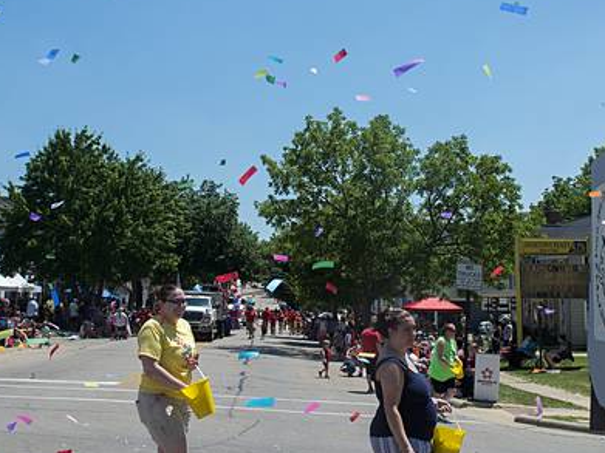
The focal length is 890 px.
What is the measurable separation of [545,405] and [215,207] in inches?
2103

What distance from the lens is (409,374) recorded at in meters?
5.42

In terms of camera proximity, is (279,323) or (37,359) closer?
(37,359)

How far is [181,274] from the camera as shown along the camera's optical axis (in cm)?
7018

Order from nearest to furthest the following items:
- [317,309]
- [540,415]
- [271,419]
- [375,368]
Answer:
1. [375,368]
2. [271,419]
3. [540,415]
4. [317,309]

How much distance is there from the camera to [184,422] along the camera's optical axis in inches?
246

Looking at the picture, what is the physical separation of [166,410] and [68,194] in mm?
39580

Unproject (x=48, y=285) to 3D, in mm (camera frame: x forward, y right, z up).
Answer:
(47274, -13198, -3029)

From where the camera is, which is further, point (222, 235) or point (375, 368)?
point (222, 235)

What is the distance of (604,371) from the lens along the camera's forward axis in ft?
27.5

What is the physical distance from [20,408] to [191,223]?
55.7 m

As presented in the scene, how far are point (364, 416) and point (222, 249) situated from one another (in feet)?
180

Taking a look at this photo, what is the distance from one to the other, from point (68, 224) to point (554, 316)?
75.2 ft

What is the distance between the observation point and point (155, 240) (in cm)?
4728

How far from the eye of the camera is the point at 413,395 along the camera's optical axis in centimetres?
541

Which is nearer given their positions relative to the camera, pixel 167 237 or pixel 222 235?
pixel 167 237

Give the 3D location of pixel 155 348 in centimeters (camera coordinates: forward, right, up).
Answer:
(622, -100, -83)

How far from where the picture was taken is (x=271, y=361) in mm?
28981

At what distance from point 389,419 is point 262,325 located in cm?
4248

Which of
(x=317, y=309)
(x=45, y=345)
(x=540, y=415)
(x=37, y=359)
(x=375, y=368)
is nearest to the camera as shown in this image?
(x=375, y=368)

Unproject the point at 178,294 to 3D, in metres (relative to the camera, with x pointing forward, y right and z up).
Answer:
(6.40, -0.87, -0.48)

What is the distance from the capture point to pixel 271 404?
51.1ft

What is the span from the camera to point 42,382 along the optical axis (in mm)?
17710
